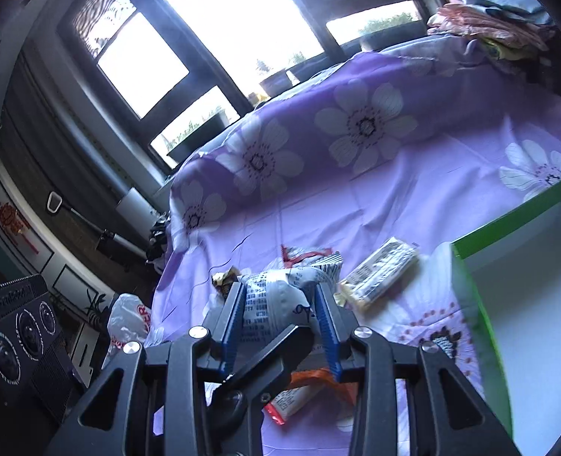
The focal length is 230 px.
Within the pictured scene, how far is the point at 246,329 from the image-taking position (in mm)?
107

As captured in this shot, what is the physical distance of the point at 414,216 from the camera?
0.295 metres

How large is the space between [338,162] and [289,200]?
149 millimetres

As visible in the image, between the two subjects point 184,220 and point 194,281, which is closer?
point 194,281

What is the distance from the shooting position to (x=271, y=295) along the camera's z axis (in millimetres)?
111

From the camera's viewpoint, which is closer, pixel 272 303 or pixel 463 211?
pixel 272 303

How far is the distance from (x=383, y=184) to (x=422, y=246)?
0.158 metres

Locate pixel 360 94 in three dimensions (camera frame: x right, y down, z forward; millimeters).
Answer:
(190, -320, 454)

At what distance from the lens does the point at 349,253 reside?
1.059 ft

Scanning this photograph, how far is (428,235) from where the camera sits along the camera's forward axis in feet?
0.857

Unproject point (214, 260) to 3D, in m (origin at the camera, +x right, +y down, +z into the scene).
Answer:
(-0.151, 0.075, 0.504)

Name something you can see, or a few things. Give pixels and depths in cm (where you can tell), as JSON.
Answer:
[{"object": "pale bar packet", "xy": [377, 276], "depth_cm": 25.3}, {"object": "silver-white snack packet", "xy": [281, 298], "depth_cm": 11.0}, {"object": "orange packet", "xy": [318, 377], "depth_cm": 17.5}, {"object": "green-rimmed white box", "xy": [478, 287]}, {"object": "purple floral sheet", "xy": [411, 198], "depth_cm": 32.2}]

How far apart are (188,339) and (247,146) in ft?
1.888

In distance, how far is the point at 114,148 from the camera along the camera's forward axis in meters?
1.068

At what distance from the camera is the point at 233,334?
84mm

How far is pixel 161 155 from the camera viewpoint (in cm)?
128.6

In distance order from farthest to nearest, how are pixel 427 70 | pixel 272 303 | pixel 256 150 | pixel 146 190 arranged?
pixel 146 190
pixel 256 150
pixel 427 70
pixel 272 303

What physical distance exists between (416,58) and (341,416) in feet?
2.150
